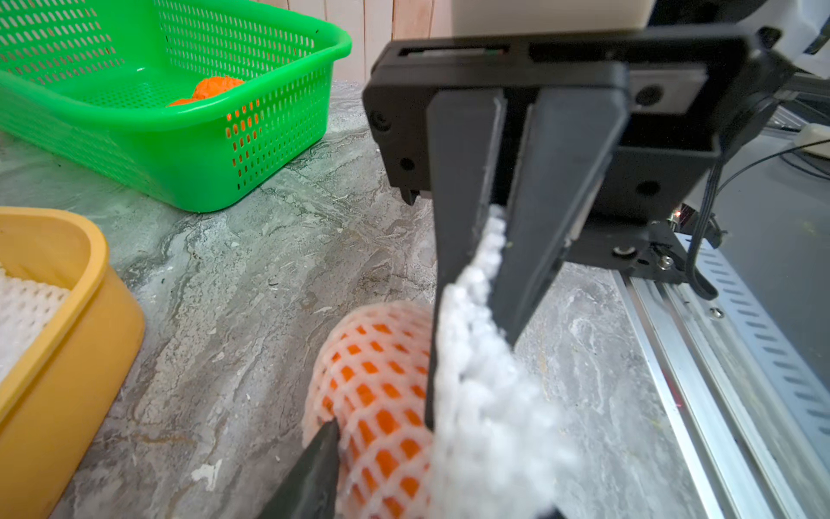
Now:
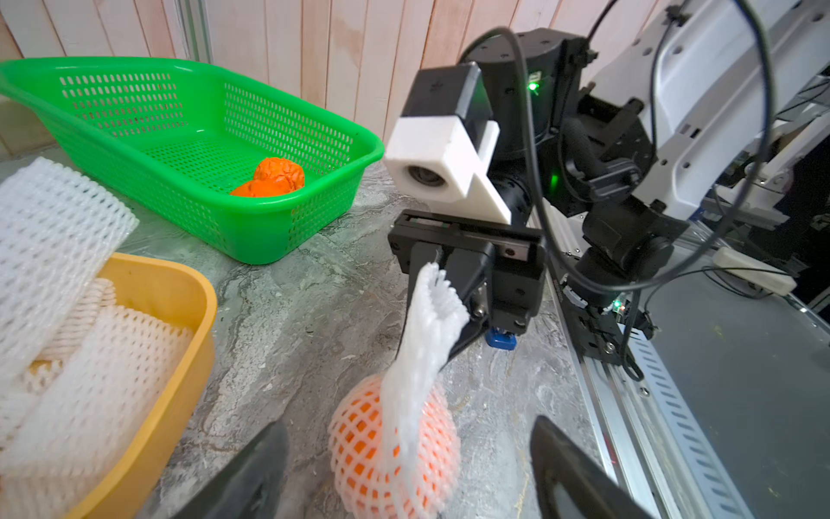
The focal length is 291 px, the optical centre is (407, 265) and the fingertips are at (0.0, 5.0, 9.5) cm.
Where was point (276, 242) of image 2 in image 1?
[221, 177]
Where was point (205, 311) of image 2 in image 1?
[89, 259]
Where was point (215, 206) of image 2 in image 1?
[106, 126]
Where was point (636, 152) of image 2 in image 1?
out of view
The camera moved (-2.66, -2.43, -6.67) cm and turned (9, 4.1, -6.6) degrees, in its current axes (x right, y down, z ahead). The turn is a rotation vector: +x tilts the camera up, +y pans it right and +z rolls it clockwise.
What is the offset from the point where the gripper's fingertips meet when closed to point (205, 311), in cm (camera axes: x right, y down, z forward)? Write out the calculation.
Same point in image 1: (89, 259)
Lens distortion: small
Without the rotation = (89, 259) rotated by (-9, -4.1, 6.6) degrees = (40, 265)
Shift in x = 40 - 205 = -165 px
Pixels from centre = 40 - 407 = -367 px
Depth = (focal length * move right - pixels from centre * move ahead) / shift = (291 * (-2.66) - (-367) * (-6.67)) / (-165) = (-774.06 - 2447.89) / (-165) = -3221.95 / (-165) = 19.5 cm
Right of the camera ~ -13.6 cm
Down from the camera ~ 2.9 cm
From the fingertips = (right, down, depth) - fingertips = (-13.6, 2.9, 19.5) - (0.0, 5.0, 9.5) = (-13.6, -2.1, 10.0) cm
Would the fingertips close on that exact spot? no
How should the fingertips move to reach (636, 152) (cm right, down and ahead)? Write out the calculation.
Same point in image 1: out of view, so can't triangulate
Estimated depth ~ 22.5 cm
Right of the camera ~ 17.8 cm
Down from the camera ~ -8.2 cm
From the fingertips = (right, down, depth) - fingertips = (17.8, -8.2, 22.5) - (0.0, 5.0, 9.5) = (17.8, -13.2, 13.0) cm
Would the fingertips close on that exact spot? no
